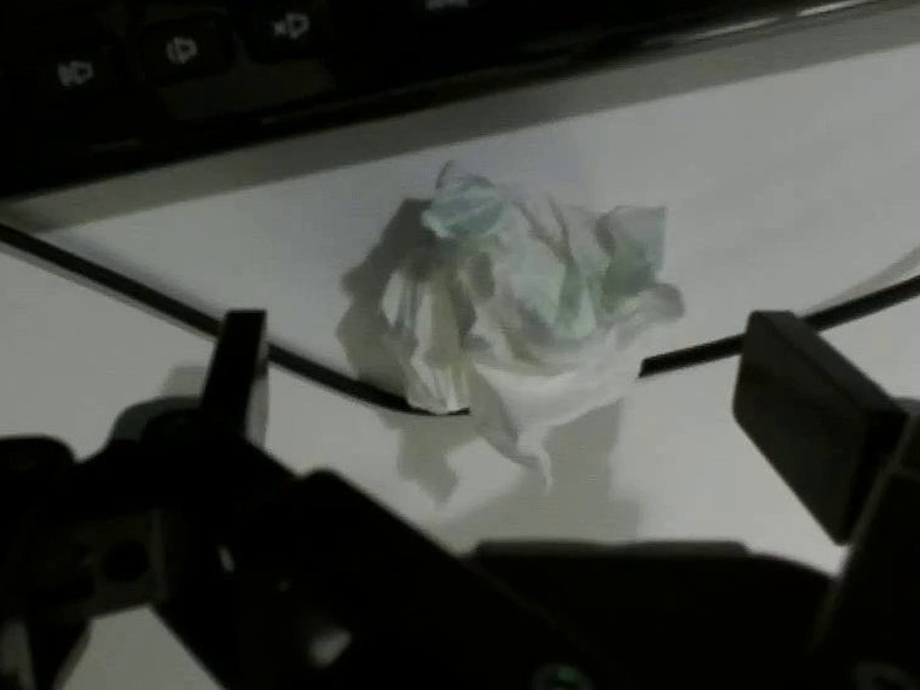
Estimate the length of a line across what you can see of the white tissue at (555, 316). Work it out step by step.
True size ≈ 4.5 cm
Edge pixels: (431, 244), (639, 365)
Apparent size = √((639 - 431)² + (365 - 244)²) = 241 px
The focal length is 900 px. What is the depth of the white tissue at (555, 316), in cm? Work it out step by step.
Depth = focal length × true size / apparent size = 900 × 4.5 / 241 = 16.8 cm
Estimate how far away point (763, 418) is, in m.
0.15
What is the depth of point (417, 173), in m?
0.18
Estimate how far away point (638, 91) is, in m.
0.18
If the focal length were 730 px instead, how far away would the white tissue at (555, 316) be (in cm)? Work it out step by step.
Depth = focal length × true size / apparent size = 730 × 4.5 / 241 = 13.6 cm
